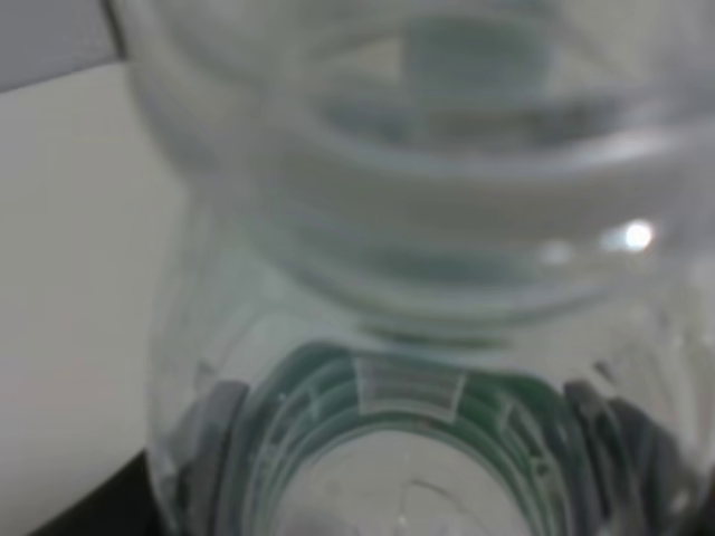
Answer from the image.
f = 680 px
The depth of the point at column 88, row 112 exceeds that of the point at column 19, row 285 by 0.049 m.
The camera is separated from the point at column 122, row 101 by 0.247 m.
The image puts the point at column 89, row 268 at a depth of 0.198 m.
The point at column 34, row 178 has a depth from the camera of 0.220 m.
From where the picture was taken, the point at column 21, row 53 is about 0.267 m away.
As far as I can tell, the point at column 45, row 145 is 0.230 m from the camera.
